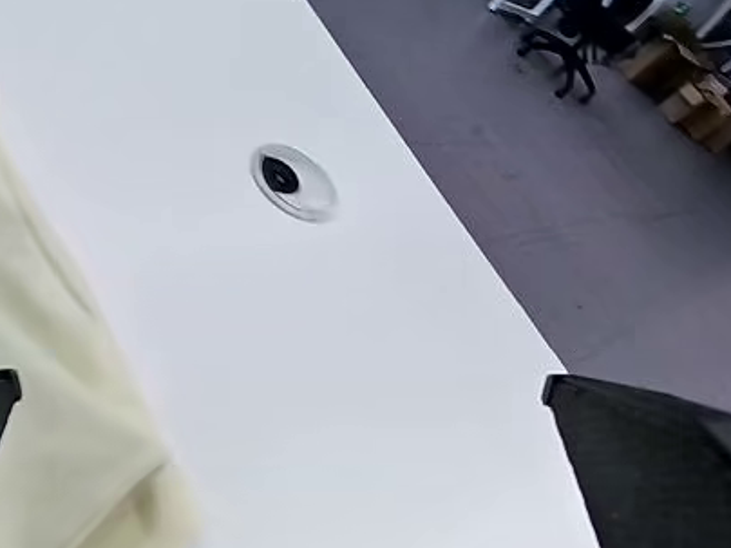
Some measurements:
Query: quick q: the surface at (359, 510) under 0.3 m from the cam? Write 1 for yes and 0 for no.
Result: 1
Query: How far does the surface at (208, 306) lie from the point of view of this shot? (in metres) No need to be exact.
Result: about 0.24 m
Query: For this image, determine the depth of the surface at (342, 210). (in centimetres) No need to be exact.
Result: about 34 cm
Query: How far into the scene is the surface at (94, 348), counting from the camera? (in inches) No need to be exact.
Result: about 8 in
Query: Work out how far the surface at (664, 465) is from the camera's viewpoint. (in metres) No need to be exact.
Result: about 0.07 m
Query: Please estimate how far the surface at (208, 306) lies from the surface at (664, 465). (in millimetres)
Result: about 203 mm
